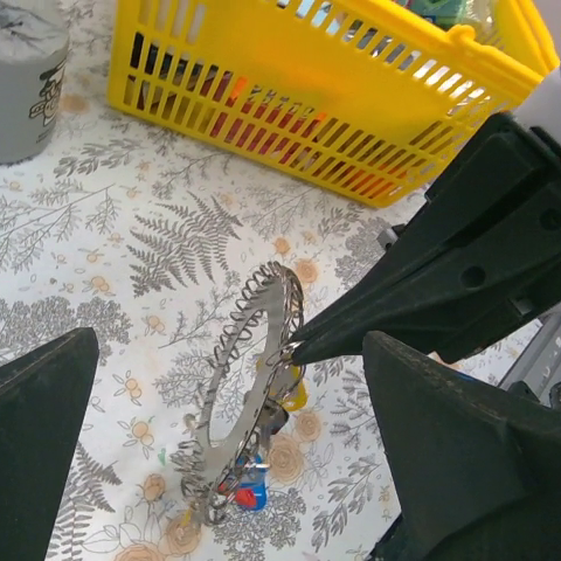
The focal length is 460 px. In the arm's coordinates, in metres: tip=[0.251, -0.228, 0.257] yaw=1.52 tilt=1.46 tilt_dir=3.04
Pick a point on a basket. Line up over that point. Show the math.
Basket: pixel (354, 98)
Spot straight below the gripper: (89, 470)
Error right in the picture ≈ 0.172 m
Error up in the picture ≈ 0.336 m
Picture right, in the arm's axes = (cos(yaw), sin(yaw)) = (cos(1.52), sin(1.52)) = (0.051, 0.999)
Picture up, in the arm's axes = (-sin(yaw), cos(yaw)) = (-0.999, 0.051)
Move = error right × picture right + error up × picture up = 0.172 × (0.051, 0.999) + 0.336 × (-0.999, 0.051) = (-0.327, 0.189) m
Goal = tip + move = (0.251, -0.228) + (-0.327, 0.189) = (-0.076, -0.039) m
Length of the move = √((-0.327)² + 0.189²) = 0.378 m
Lined up already (within 0.02 m)? 0.378 ≥ 0.02, so no
